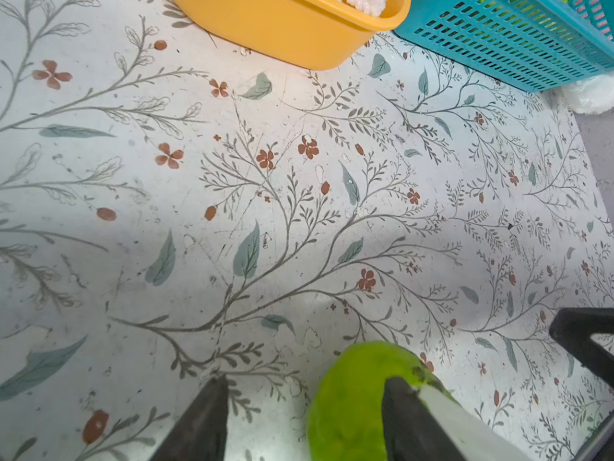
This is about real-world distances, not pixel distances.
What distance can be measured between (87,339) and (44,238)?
1.75 inches

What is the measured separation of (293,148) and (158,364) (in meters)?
0.139

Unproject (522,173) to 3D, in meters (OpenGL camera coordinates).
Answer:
(0.254, 0.064, -0.373)

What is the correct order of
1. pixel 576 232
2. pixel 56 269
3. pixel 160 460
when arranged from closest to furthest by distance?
pixel 160 460, pixel 56 269, pixel 576 232

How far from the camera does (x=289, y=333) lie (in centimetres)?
18.7

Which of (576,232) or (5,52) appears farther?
(576,232)

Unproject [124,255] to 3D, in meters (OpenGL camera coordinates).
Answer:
(-0.086, -0.010, -0.154)

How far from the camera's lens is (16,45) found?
147 mm

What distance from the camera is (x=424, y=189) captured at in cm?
27.5

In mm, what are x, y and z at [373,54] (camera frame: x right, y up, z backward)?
(60, 147, -279)

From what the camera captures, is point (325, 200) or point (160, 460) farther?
point (325, 200)

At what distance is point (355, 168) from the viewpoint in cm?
23.9

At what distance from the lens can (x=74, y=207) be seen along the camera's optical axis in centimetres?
14.7

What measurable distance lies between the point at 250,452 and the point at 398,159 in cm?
21.4

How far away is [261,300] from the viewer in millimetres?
183

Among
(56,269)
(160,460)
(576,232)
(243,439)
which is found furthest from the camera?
(576,232)

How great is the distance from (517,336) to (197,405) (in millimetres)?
315

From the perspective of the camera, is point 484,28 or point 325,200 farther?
point 484,28

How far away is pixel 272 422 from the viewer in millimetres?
173

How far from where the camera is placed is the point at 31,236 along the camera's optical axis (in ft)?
0.453

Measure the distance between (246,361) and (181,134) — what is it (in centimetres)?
12.0

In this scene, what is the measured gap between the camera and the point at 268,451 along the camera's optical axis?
0.557 ft

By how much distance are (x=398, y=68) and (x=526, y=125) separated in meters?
0.231
